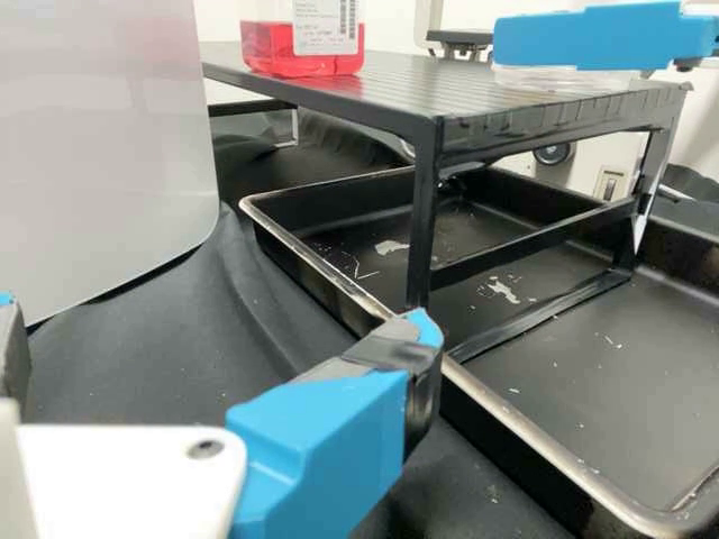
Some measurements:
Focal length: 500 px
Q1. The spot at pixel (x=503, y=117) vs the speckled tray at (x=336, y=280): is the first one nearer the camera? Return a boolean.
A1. True

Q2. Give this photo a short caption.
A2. Robot gripper near a black rack and tray

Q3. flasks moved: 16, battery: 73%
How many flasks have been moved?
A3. 16 flasks

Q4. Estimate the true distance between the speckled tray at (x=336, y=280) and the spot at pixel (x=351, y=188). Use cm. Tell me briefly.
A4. Approximately 18.9 centimeters.

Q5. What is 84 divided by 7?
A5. 12

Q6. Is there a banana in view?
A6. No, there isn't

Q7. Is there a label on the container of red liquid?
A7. Yes, a white one

